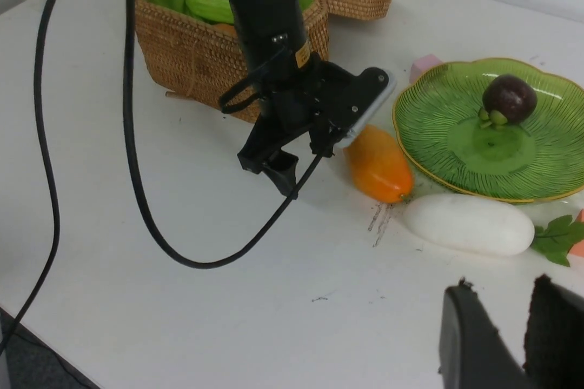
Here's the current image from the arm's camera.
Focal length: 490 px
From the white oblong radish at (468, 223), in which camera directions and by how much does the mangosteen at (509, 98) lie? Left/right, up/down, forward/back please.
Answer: 8 centimetres right, 15 centimetres up and 9 centimetres forward.
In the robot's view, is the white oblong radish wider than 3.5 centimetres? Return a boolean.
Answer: True
